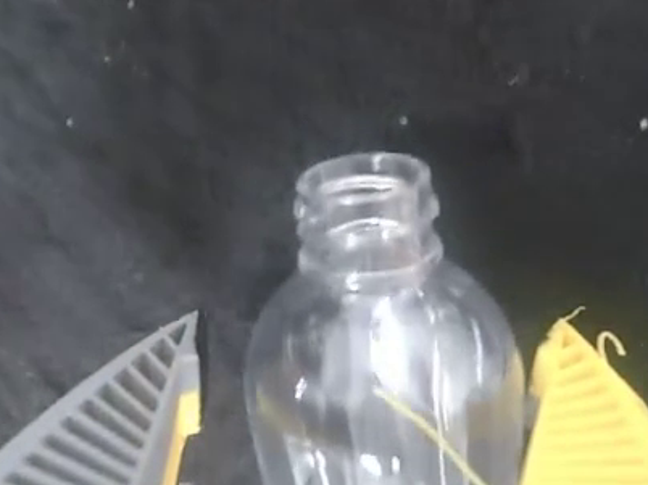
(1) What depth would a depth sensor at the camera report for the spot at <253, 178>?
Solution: 12.8 cm
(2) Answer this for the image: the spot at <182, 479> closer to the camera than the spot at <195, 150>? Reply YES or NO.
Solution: NO
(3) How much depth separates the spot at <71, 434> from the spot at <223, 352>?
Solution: 4.5 cm
